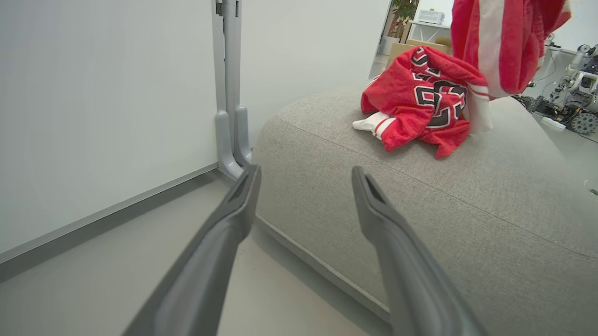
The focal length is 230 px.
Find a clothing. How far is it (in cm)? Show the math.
Position in the image: (428, 92)
Opposite edges: (381, 74), (467, 135)
Apparent size = sqrt((467 - 381)^2 + (135 - 74)^2) = 105 px
Real size ≈ 14.7 cm
Distance from the camera = focal length * real size / apparent size = 230 * 14.7 / 105 = 32.2 cm
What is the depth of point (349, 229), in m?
0.341
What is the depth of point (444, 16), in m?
3.050
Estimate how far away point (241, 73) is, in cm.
63.4
